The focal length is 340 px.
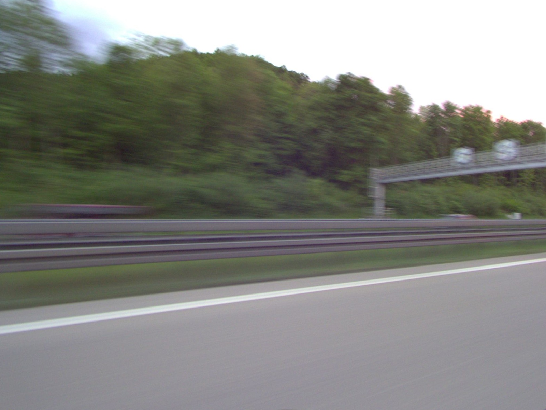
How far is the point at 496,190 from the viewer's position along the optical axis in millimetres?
62912

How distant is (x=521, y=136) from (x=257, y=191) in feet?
240

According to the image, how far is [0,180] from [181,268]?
33.0 metres

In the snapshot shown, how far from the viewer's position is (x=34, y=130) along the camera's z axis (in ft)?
123

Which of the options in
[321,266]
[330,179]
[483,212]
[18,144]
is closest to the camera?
[321,266]

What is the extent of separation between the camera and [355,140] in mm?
44651

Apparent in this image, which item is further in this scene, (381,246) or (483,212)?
(483,212)

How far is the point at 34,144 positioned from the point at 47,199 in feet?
36.7

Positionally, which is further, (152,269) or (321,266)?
(321,266)

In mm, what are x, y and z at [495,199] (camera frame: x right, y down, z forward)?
(37847, -996, 55334)

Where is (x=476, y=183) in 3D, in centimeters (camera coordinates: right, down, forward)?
(4438, -438, 7099)

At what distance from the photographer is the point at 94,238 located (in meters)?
8.35

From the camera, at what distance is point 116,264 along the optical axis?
6.71m

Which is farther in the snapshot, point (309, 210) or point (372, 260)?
point (309, 210)

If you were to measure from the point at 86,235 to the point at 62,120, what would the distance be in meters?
31.5

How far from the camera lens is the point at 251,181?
122 feet

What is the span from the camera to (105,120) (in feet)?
116

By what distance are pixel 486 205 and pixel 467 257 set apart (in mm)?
54760

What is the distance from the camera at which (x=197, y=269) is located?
6.97m

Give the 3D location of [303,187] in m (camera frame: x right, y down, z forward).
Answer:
(3.46, -1.88, 37.71)

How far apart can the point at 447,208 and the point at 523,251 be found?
4277 centimetres

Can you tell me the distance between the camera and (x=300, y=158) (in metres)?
56.4

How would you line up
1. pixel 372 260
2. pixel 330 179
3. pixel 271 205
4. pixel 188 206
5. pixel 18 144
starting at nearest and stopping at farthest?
pixel 372 260, pixel 188 206, pixel 271 205, pixel 18 144, pixel 330 179
